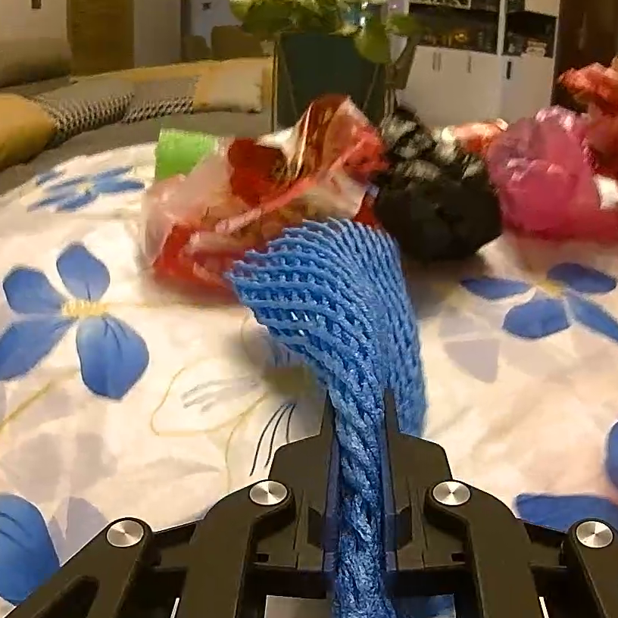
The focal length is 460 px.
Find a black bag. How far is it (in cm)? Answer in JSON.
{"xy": [438, 204], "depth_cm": 21.9}
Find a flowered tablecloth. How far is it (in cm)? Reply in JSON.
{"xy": [10, 355], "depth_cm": 15.0}
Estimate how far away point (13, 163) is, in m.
1.212
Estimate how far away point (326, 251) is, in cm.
17.0
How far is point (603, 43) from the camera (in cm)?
301.4
